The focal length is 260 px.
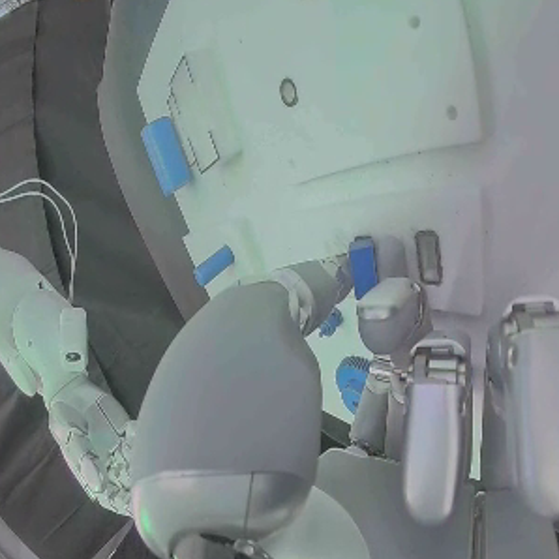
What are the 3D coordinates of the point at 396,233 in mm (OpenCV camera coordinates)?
(57, -19, 117)

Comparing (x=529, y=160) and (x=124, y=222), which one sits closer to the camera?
(x=529, y=160)

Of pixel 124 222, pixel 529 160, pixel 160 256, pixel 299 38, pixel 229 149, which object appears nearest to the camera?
pixel 529 160

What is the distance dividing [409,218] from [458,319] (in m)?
0.054

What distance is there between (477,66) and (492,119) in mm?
17

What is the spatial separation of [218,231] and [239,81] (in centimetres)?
12.7

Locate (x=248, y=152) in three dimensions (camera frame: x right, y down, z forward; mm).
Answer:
(-25, -74, 182)

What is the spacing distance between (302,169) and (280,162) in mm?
21

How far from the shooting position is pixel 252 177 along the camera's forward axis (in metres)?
0.191

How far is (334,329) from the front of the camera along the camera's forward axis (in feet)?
0.623

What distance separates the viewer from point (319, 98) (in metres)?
0.114

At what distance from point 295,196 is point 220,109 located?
77 millimetres

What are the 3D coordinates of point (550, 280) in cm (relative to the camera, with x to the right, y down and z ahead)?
(11.4, -0.3, 6.7)

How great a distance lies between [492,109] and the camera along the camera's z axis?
0.214ft

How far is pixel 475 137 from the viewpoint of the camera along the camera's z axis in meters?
0.070

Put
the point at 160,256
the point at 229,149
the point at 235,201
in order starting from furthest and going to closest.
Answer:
the point at 160,256 → the point at 235,201 → the point at 229,149

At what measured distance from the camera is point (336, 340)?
0.212 metres

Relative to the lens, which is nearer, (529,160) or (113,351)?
(529,160)

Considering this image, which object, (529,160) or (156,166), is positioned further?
(156,166)

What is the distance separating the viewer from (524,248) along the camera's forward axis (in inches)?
2.90

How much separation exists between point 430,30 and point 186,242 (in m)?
0.328

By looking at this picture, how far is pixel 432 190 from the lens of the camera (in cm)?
9.6

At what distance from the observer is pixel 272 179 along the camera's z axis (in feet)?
0.572
